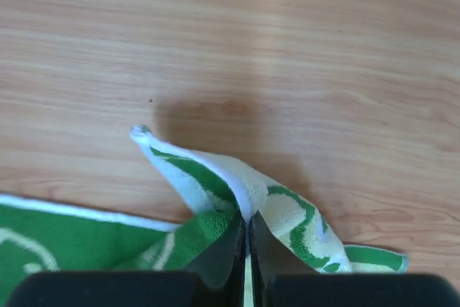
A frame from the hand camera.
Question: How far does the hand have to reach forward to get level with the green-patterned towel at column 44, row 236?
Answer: 2.2 centimeters.

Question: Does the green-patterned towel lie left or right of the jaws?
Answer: Left.

